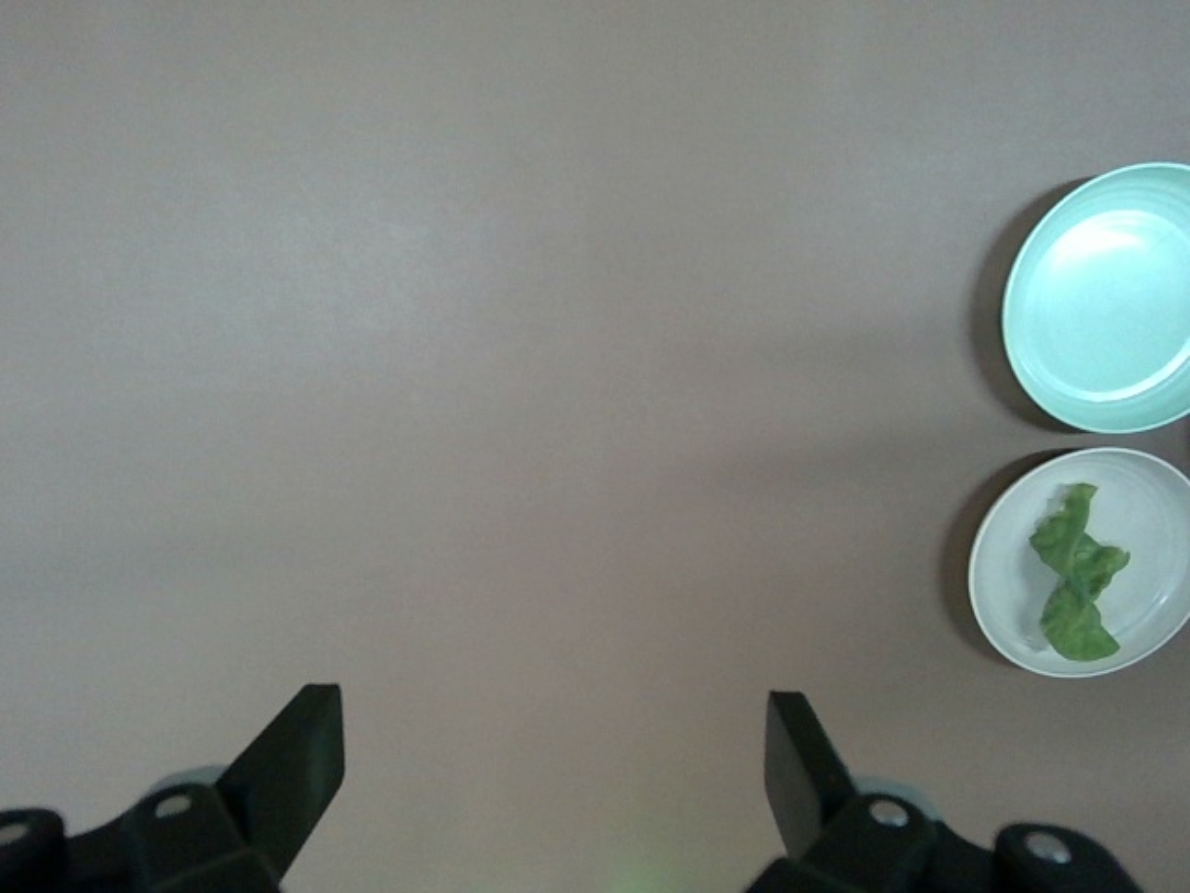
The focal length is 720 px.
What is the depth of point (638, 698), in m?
0.629
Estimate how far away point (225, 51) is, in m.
0.516
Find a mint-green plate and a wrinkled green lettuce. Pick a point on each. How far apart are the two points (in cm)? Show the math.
Mint-green plate: at (1097, 296), depth ≈ 55.0 cm
Wrinkled green lettuce: at (1071, 624), depth ≈ 58.1 cm
Difference across the image ≈ 25.9 cm
Depth difference = 58.1 − 55.0 = 3.1 cm
Total distance = √(difference across the image² + depth difference²) = √(25.9² + 3.1²) = 26.1 cm
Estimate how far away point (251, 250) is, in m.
0.545
